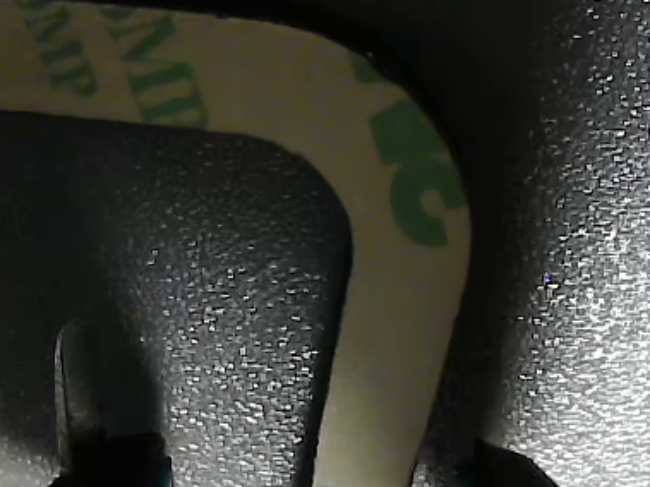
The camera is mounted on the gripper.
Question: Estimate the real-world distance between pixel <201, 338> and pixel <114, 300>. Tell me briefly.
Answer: Roughly 0.010 meters in a straight line.

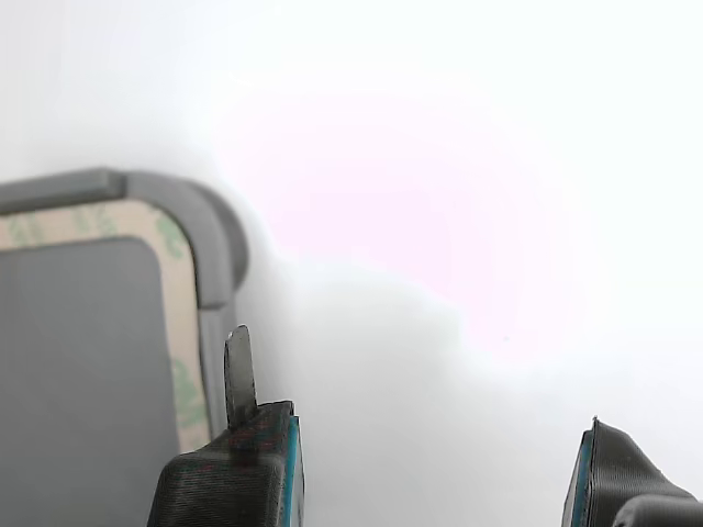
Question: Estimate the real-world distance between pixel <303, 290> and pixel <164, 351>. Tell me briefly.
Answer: Roughly 0.070 meters in a straight line.

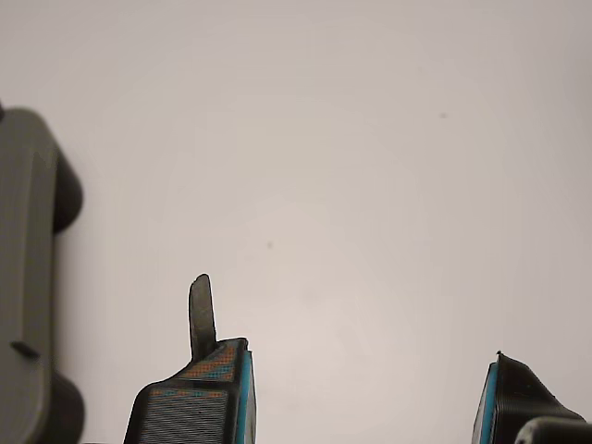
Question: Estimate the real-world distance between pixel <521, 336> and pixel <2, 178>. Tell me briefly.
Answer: Roughly 0.262 meters in a straight line.

